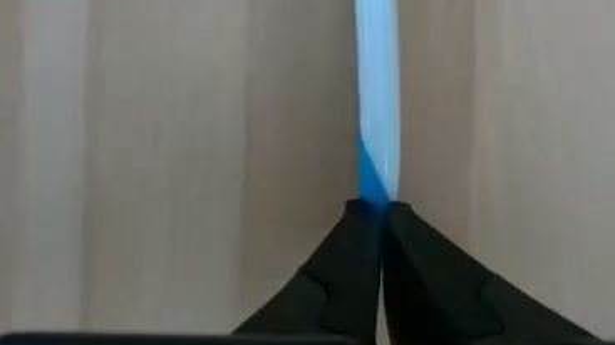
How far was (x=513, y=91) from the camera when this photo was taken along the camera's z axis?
9.1cm

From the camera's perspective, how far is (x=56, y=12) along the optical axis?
8.6 centimetres

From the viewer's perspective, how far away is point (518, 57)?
0.297 ft

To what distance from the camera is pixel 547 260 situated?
0.096 metres

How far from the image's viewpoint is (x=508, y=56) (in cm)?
9.0

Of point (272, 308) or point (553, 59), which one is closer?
point (272, 308)

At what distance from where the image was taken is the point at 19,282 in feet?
0.300

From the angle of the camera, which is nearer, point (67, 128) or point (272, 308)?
point (272, 308)

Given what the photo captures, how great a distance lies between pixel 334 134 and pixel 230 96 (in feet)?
0.060

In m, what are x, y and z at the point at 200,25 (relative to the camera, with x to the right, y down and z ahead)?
(-0.017, -0.024, 0.087)

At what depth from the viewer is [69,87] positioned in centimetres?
8.7

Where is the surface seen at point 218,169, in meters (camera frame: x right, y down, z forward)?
(-0.015, -0.001, 0.090)

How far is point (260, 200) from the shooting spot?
92mm

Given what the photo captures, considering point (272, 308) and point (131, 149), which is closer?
point (272, 308)

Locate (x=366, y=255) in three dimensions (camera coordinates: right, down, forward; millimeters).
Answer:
(9, 12, 80)

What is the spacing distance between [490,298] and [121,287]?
0.059m

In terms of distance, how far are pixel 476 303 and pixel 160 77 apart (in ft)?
0.192

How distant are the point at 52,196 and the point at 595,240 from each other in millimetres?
93

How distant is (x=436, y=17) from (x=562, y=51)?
0.023 meters

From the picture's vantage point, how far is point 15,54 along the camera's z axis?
86mm

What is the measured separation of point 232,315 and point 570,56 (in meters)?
0.073
